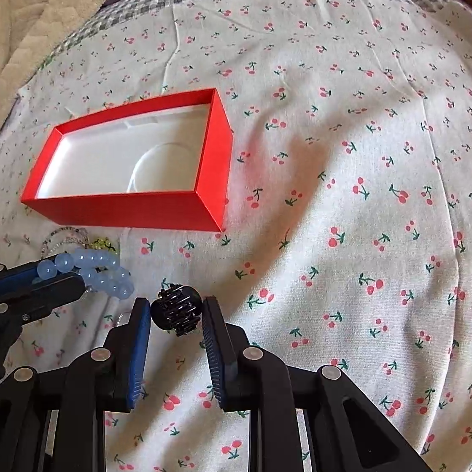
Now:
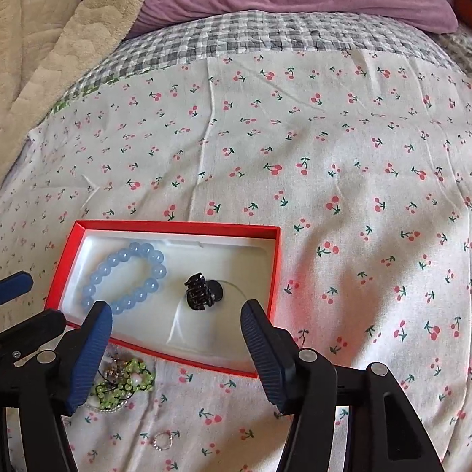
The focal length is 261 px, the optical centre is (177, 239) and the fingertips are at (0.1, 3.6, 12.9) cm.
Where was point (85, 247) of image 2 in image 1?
[62, 148]
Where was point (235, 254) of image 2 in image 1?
[183, 121]
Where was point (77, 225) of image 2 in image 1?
[55, 130]
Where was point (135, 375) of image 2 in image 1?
[100, 252]
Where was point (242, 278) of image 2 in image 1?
[188, 136]
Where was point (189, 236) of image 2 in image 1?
[145, 114]
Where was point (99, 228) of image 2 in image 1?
[74, 129]
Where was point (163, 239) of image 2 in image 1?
[125, 123]
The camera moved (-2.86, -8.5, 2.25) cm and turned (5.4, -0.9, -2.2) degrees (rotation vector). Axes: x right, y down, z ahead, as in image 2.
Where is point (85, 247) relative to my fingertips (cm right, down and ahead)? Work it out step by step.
Same point in image 1: (62, 148)
Lens distortion: too large to triangulate
Estimated depth ≈ 23.2 cm
Right of the camera ≈ -8.5 cm
Down from the camera ≈ 0.8 cm
Offset = (right, down, depth) - fingertips = (-8.5, 0.8, 23.2) - (0.1, 3.6, 12.9) = (-8.6, -2.8, 10.3) cm
Would the fingertips close on that exact spot? no
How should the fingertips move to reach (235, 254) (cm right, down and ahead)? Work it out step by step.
Same point in image 1: (183, 121)
Lens distortion: too large to triangulate
Estimated depth ≈ 17.6 cm
Right of the camera = (x - centre x) * depth / focal length = (235 - 177) * 17.6 / 261 = 3.9 cm
Down from the camera = (y - centre y) * depth / focal length = (254 - 239) * 17.6 / 261 = 1.0 cm
Offset = (right, down, depth) - fingertips = (3.9, 1.0, 17.6) - (0.1, 3.6, 12.9) = (3.8, -2.6, 4.7) cm
Would the fingertips close on that exact spot? no
